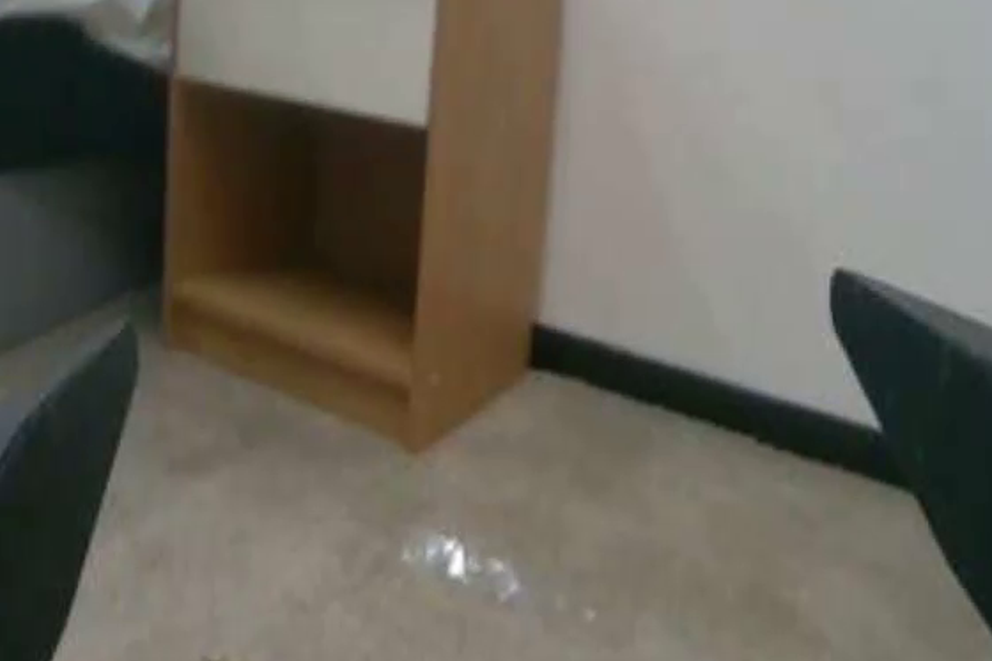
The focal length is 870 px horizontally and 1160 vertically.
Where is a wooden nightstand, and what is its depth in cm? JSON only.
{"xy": [367, 54], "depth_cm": 94.5}
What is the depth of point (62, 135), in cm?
109.2
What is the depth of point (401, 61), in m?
0.93
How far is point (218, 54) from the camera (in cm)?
105.2
